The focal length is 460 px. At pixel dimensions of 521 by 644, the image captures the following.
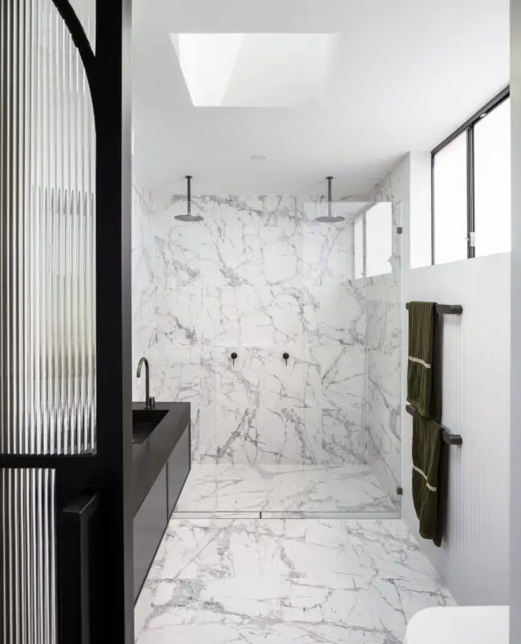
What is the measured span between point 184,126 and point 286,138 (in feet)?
1.89

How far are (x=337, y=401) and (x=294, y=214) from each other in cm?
143

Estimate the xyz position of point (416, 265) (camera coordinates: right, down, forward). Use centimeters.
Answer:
(97, -35, 287)

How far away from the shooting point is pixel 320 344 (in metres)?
3.41

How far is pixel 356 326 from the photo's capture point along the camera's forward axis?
3.28 m

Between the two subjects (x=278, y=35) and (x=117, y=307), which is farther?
(x=278, y=35)

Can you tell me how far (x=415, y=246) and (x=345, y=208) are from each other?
63 centimetres

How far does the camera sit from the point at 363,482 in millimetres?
3250

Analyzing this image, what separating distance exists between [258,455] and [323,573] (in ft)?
4.12

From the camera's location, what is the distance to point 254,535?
2.83 m

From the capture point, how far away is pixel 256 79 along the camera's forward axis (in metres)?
2.23

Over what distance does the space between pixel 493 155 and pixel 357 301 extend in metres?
1.32

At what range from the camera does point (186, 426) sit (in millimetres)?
2523

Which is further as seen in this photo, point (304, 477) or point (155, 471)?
point (304, 477)

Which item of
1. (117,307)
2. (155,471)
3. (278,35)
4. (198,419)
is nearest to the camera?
(117,307)

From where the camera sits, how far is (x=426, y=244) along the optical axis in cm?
287

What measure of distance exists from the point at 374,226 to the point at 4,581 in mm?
2841

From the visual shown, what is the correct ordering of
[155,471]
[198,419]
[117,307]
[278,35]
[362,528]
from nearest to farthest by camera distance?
[117,307], [155,471], [278,35], [362,528], [198,419]

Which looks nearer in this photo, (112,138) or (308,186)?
(112,138)

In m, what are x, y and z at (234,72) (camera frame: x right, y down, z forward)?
(-0.13, -1.21, 2.23)

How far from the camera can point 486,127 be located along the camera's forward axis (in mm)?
2238

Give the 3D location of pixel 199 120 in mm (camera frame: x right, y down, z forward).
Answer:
(-316, -1037, 2367)

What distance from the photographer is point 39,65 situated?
0.80m
